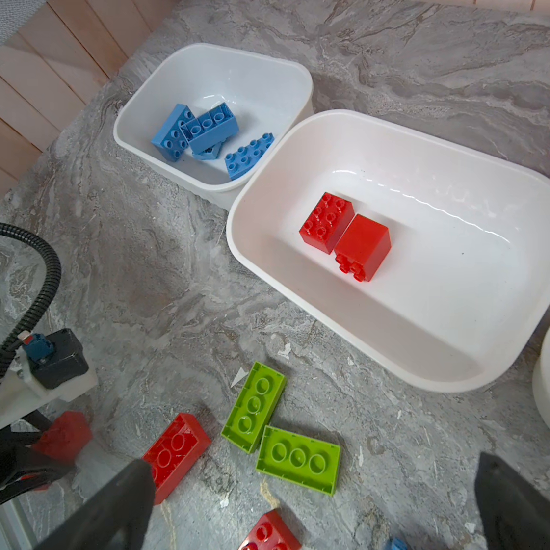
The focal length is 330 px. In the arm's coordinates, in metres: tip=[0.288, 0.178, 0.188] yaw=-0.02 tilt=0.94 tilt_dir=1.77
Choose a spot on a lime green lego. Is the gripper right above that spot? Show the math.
Lime green lego: pixel (298, 458)
Where the gripper would land: (382, 468)
Gap right in the picture ~ -0.063 m
Gap up in the picture ~ 0.006 m
Picture right, in the arm's axes = (cos(yaw), sin(yaw)) = (cos(-0.02), sin(-0.02)) = (1.000, -0.020)
Picture up, in the arm's axes = (-sin(yaw), cos(yaw)) = (0.020, 1.000)
Move = gap right * picture right + gap up * picture up = -0.063 * (1.000, -0.020) + 0.006 * (0.020, 1.000) = (-0.063, 0.007) m
New position = tip + move = (0.288, 0.178) + (-0.063, 0.007) = (0.225, 0.185) m
Distance to move = sqrt((-0.063)**2 + 0.007**2) = 0.063 m
Lined up (within 0.02 m)? 0.063 >= 0.02, so no
